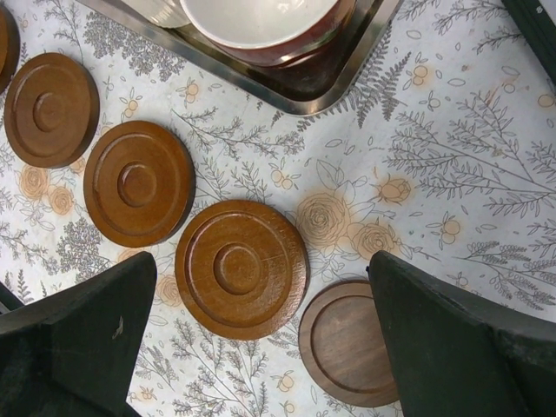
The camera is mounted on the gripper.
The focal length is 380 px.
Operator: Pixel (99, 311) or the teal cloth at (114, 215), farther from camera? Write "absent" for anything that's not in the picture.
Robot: absent
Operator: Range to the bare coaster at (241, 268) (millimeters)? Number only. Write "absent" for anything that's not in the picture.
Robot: 294
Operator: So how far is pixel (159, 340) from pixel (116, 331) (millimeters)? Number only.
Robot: 234
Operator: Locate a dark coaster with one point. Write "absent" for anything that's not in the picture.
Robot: (344, 343)
